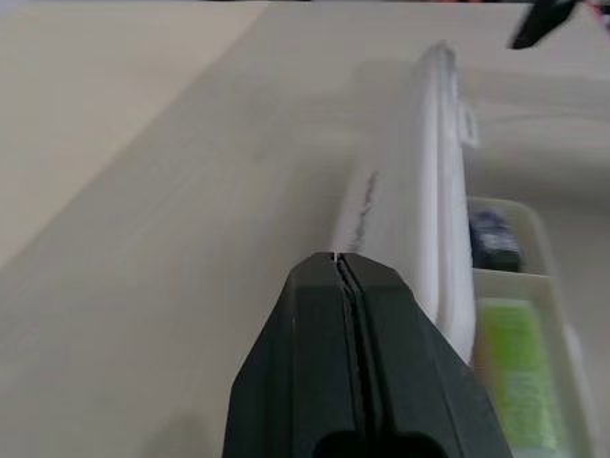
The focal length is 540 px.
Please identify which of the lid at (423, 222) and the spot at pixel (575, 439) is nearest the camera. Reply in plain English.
Weighing the lid at (423, 222) against the spot at pixel (575, 439) for camera distance, the nearer is the lid at (423, 222).
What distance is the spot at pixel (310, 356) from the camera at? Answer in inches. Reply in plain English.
The spot at pixel (310, 356) lies at roughly 2.6 in from the camera.
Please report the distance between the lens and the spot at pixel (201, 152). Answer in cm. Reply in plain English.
The distance from the camera to the spot at pixel (201, 152) is 35.8 cm.
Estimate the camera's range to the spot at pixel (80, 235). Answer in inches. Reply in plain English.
Relative to the camera, the spot at pixel (80, 235) sits at a depth of 11.0 in.
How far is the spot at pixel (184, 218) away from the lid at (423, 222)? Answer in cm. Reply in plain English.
In the real scene, the spot at pixel (184, 218) and the lid at (423, 222) are separated by 18.4 cm, point to point.
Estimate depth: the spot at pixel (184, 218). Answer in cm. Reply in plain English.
The spot at pixel (184, 218) sits 29.0 cm from the camera.
